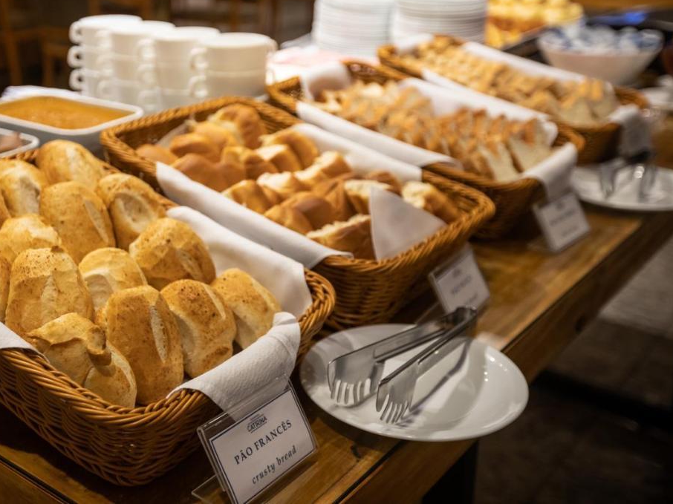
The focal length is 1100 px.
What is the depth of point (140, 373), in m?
1.086
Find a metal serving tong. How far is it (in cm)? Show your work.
Pixel: (402, 381)
Opposite edges: (333, 399), (476, 316)
Size in the image = sqrt((476 - 333)**2 + (399 - 316)**2) = 165 px
Real size ~ 17.6 cm
Depth = focal length * real size / size in the image = 1100 * 17.6 / 165 = 117.3 cm
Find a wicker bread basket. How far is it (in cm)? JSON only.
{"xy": [64, 398], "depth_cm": 100.2}
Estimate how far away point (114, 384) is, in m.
1.058
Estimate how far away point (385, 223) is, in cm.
132.1
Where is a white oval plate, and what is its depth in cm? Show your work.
Pixel: (437, 394)
Opposite edges: (299, 375), (525, 401)
Size in the image = sqrt((525 - 299)**2 + (401 - 375)**2) = 227 px
Real size ~ 24.7 cm
Depth = focal length * real size / size in the image = 1100 * 24.7 / 227 = 119.7 cm
